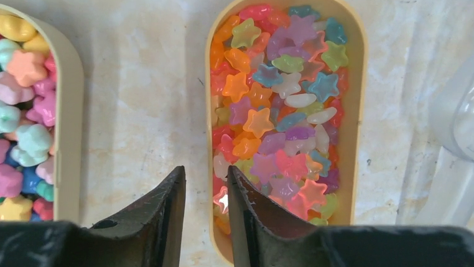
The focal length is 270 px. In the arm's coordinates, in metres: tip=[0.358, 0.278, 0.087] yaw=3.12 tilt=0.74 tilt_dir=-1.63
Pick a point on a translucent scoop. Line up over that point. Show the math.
Translucent scoop: pixel (448, 209)
Spot straight below the gripper: (205, 159)
Error right in the picture ≈ 0.219 m
Error up in the picture ≈ -0.058 m
Picture right, in the arm's axes = (cos(yaw), sin(yaw)) = (cos(3.12), sin(3.12)) = (-1.000, 0.022)
Picture up, in the arm's axes = (-sin(yaw), cos(yaw)) = (-0.022, -1.000)
Move = error right · picture right + error up · picture up = 0.219 · (-1.000, 0.022) + (-0.058) · (-0.022, -1.000) = (-0.218, 0.063) m
New position = tip + move = (0.358, 0.278) + (-0.218, 0.063) = (0.140, 0.341) m
Length of the move = √((-0.218)² + 0.063²) = 0.227 m
Lined up to begin with (within 0.02 m)? 0.227 ≥ 0.02, so no
